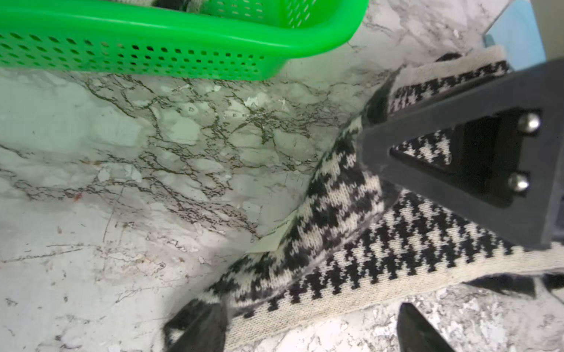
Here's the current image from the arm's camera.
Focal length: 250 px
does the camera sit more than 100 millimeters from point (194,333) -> No
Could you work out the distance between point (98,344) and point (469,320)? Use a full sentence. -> The distance from point (98,344) to point (469,320) is 322 millimeters.
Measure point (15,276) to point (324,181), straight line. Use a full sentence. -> As the crow flies, point (15,276) to point (324,181) is 195 millimeters.
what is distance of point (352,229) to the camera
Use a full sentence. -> In camera coordinates, point (352,229) has a depth of 150 millimeters.
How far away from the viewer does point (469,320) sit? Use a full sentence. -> The estimated depth of point (469,320) from the camera is 242 millimeters.
